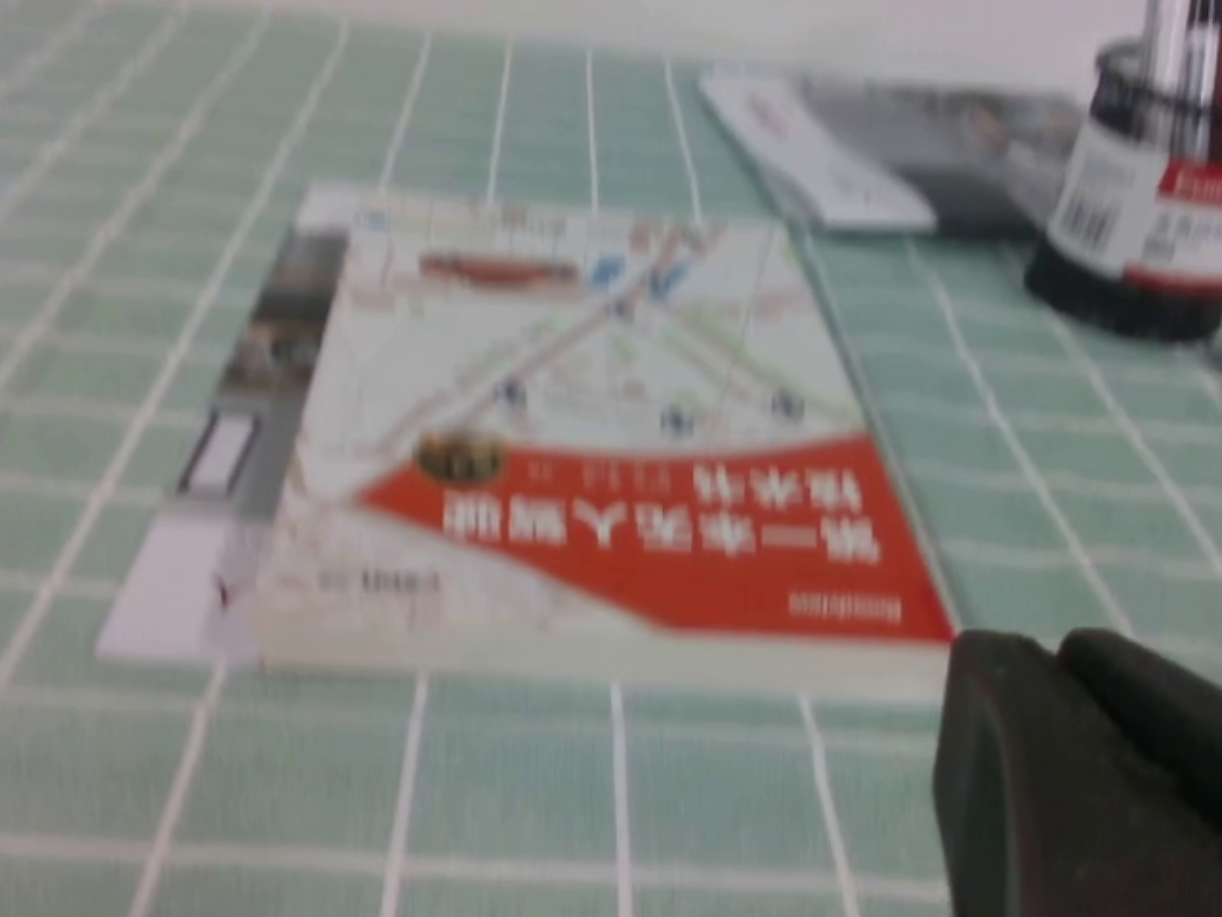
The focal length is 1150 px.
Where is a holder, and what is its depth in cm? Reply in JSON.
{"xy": [1146, 213], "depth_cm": 45.8}
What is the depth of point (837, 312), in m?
0.483
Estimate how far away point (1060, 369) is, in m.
0.458
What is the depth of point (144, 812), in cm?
25.3
